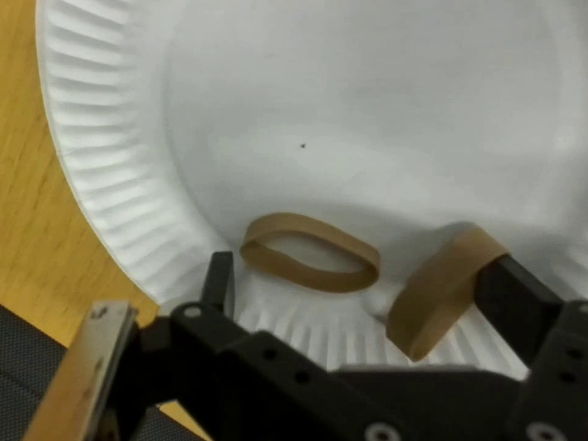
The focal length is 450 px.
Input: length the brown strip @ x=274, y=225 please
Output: 2.2 inches.
